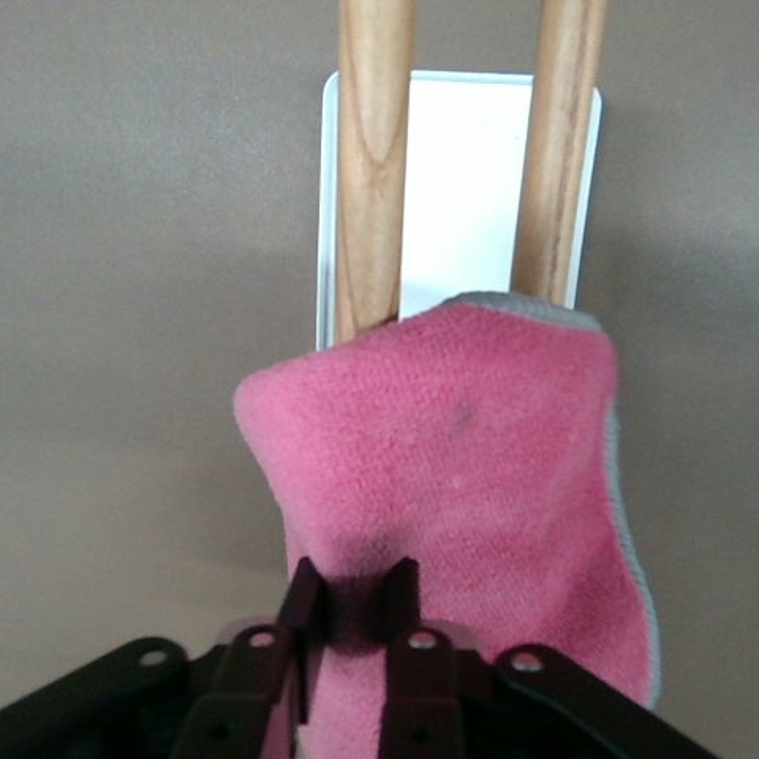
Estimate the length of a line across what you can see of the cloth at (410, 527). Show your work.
Physical size: about 9.5 cm
Edges: (287, 551), (617, 488)
Size in pixels = sqrt((617 - 287)^2 + (551 - 488)^2) = 336 px
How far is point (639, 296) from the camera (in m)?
0.261
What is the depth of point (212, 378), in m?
0.283
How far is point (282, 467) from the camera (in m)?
0.139
